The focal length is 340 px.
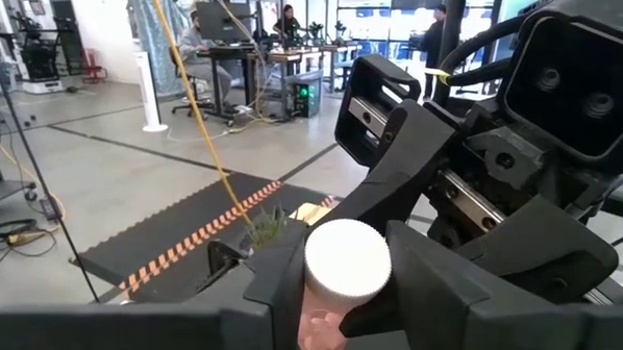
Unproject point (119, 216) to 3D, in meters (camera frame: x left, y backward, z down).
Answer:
(1.287, -2.255, 0.276)

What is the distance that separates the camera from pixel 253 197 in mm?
2530

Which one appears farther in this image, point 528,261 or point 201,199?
point 201,199

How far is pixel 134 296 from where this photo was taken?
158.7 cm

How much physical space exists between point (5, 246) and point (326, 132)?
9.702ft

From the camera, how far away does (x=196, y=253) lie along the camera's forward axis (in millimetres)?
1886

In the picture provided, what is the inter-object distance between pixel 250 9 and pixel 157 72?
170.6cm

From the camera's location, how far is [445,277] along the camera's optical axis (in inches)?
2.66

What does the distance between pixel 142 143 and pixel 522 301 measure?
3.92m

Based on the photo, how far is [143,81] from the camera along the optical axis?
380.5cm

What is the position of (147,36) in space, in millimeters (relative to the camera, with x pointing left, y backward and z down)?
(2297, -4760, -1932)

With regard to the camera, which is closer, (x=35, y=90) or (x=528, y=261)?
(x=528, y=261)

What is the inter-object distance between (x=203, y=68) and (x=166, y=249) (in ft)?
10.19

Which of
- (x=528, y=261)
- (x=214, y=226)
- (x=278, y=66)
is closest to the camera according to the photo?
(x=528, y=261)

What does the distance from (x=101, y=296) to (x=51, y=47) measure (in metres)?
5.42

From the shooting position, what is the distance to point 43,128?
394.7 cm

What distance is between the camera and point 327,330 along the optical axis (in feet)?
0.35

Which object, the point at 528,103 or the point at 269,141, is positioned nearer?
the point at 528,103

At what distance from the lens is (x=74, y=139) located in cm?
362.3

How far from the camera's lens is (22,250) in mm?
1918

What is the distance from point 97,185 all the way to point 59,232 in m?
0.64

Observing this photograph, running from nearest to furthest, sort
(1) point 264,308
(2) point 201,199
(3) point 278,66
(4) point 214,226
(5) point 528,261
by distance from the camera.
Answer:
(1) point 264,308
(5) point 528,261
(4) point 214,226
(2) point 201,199
(3) point 278,66

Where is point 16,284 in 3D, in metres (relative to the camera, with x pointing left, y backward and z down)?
(1.474, -1.672, 0.549)
